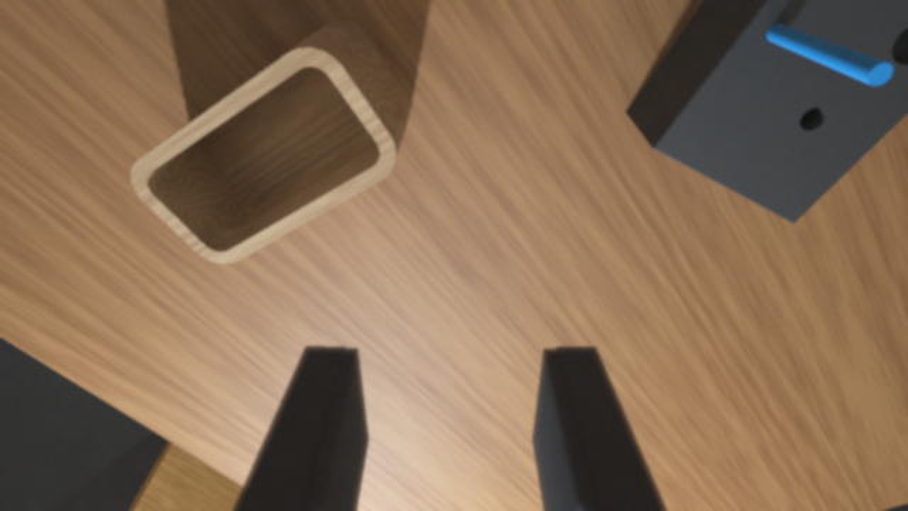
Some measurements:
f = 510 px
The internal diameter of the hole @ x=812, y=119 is 0.008 m.
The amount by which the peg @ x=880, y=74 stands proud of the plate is 0.048 m.
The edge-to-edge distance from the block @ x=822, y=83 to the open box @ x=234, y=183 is 0.089 m.
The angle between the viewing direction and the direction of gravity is 34 deg.
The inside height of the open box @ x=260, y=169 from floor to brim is 0.042 m.
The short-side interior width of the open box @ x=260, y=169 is 0.038 m.
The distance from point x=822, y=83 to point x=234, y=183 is 0.227 m.
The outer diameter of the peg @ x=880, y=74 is 0.005 m.
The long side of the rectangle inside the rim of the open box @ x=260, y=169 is 0.082 m.
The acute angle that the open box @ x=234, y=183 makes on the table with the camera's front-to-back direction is 56 deg.
